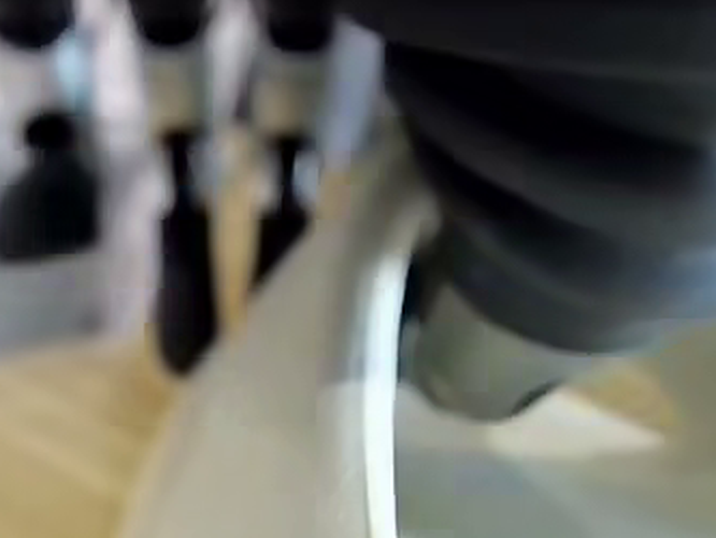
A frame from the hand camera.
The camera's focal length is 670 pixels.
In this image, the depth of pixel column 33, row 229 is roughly 0.13 m.
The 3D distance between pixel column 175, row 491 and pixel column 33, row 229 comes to 0.06 m.
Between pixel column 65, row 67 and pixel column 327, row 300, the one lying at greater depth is pixel column 65, row 67.
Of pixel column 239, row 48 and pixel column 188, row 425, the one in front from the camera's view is pixel column 188, row 425.
